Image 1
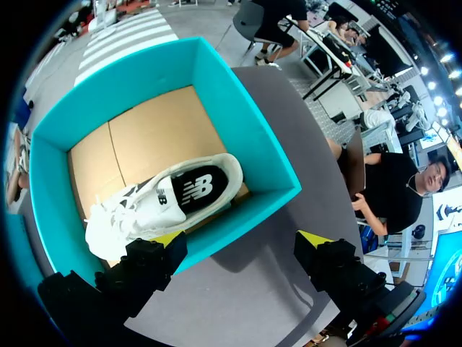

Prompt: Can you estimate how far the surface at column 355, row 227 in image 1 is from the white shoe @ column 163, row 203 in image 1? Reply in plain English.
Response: It comes to 57.9 centimeters.

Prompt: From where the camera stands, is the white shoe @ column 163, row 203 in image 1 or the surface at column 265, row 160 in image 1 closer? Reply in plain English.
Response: Should be the white shoe @ column 163, row 203 in image 1.

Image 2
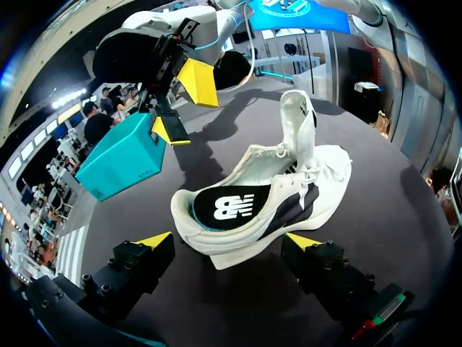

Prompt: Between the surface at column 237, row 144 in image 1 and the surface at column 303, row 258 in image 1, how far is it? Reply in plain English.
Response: Just about 20.1 centimeters.

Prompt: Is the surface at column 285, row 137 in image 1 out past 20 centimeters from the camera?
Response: Yep.

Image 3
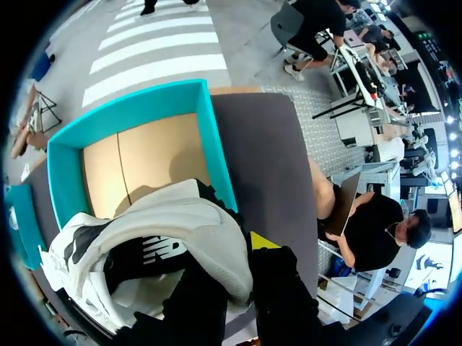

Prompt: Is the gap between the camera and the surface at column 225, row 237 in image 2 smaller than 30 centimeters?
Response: Yep.

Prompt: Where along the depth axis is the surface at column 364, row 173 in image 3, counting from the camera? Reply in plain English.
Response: Maybe 115.7 centimeters.

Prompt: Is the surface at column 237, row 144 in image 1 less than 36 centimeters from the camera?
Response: Yep.

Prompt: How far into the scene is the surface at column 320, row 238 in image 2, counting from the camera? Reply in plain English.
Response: About 18.0 centimeters from the camera.

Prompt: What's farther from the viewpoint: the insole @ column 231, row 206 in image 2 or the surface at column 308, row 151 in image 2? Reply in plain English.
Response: The more distant is the insole @ column 231, row 206 in image 2.

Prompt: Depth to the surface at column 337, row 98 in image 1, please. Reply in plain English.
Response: It's about 143.1 centimeters away.

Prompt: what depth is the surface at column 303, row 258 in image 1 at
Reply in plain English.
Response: About 9.1 centimeters.

